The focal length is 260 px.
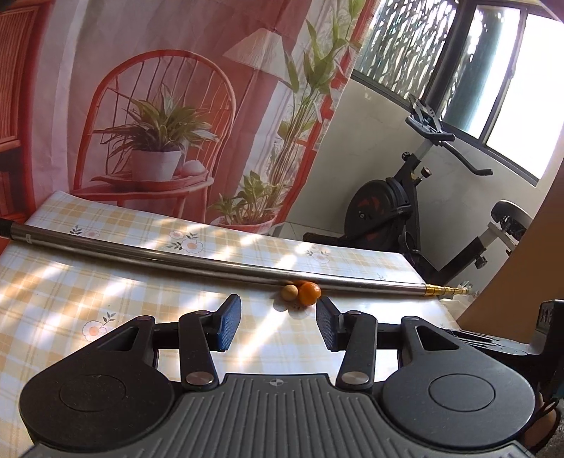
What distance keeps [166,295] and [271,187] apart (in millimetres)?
720

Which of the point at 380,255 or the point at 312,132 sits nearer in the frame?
the point at 380,255

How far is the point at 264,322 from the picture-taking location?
0.35 meters

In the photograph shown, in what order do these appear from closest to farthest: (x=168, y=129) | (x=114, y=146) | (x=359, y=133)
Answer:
(x=114, y=146), (x=168, y=129), (x=359, y=133)

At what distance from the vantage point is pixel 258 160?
2.778 feet

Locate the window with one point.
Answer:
[511, 88]

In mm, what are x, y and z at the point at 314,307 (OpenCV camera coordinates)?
(60, 109, 407)

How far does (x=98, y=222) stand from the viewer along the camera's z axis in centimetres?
38.0

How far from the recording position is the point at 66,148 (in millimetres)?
384

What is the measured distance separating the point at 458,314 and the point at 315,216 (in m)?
1.15

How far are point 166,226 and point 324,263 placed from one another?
316 mm

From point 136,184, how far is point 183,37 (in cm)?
36.1

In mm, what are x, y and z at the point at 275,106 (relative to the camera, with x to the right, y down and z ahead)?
(-2, -406, 741)

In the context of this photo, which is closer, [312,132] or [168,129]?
[168,129]

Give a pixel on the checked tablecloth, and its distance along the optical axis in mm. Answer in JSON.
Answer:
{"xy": [71, 282], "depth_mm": 266}

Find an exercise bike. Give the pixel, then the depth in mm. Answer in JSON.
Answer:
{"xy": [405, 197], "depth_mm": 1163}

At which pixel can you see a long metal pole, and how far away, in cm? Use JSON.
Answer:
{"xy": [197, 259], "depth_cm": 36.6}

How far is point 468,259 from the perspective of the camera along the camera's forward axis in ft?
2.63

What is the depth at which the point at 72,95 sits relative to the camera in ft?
1.07

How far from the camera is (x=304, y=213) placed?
1.61 metres

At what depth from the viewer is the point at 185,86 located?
1.641ft
